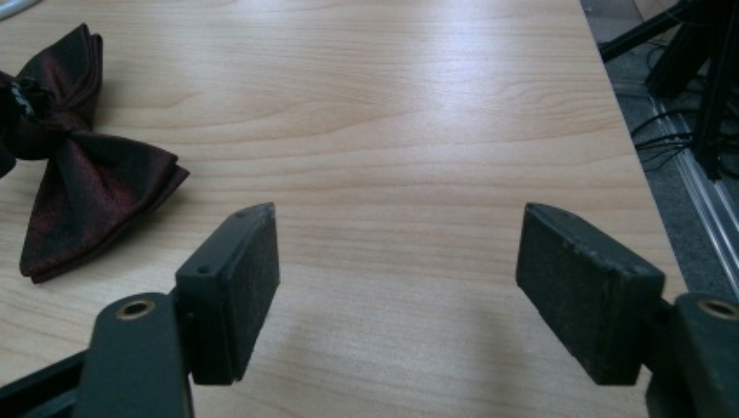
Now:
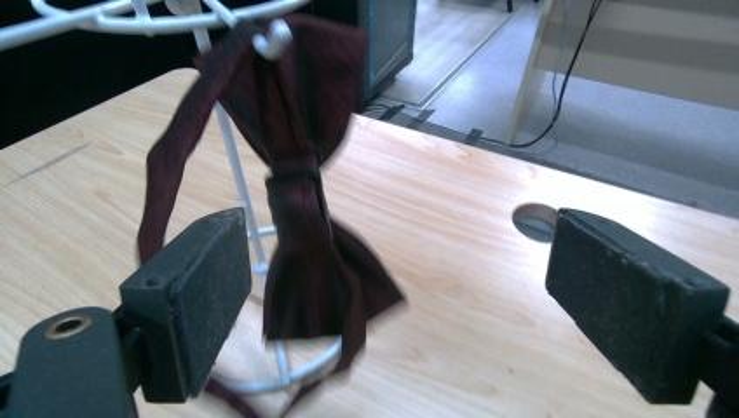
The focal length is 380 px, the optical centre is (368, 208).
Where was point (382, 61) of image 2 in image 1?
out of view
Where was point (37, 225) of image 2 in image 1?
out of view
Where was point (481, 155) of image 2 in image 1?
out of view
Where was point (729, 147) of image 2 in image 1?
out of view
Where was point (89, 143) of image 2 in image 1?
out of view
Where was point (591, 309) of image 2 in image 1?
on the gripper
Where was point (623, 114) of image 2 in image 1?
out of view
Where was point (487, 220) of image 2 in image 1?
out of view
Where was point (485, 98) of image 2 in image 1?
out of view
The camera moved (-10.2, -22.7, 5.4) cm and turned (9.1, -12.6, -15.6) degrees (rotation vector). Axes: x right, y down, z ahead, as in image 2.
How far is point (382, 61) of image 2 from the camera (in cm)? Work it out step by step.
Match in image 1: out of view, so can't triangulate
Estimated depth ≈ 166.9 cm
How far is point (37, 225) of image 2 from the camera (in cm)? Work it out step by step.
Match in image 1: out of view, so can't triangulate
Estimated depth ≈ 33.5 cm
